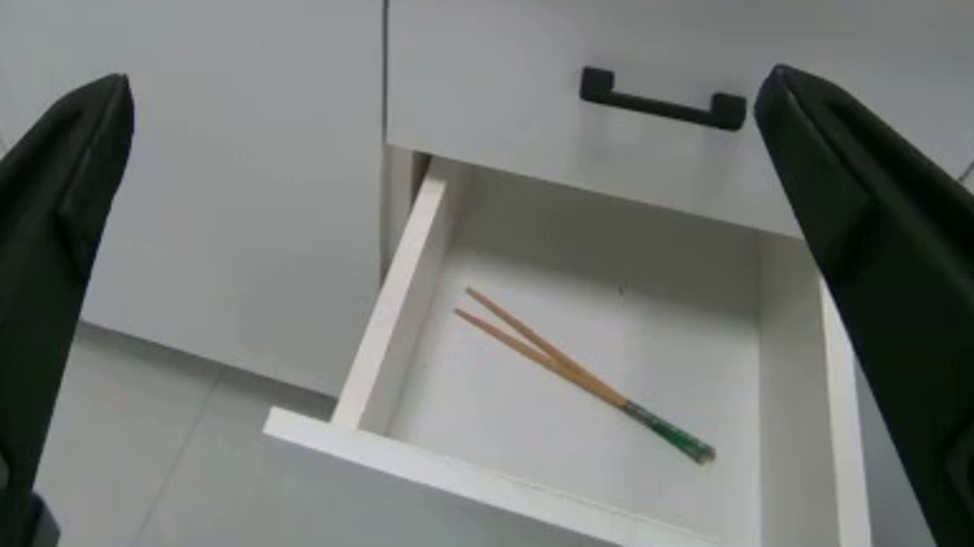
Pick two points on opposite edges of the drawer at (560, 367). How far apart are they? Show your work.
Real size ~ 32.4 cm
Edge pixels: (370, 324), (858, 436)
Apparent size = sqrt((858 - 370)**2 + (436 - 324)**2) = 501 px
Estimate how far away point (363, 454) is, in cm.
47.4
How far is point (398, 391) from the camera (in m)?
0.660
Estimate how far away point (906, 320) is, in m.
0.098
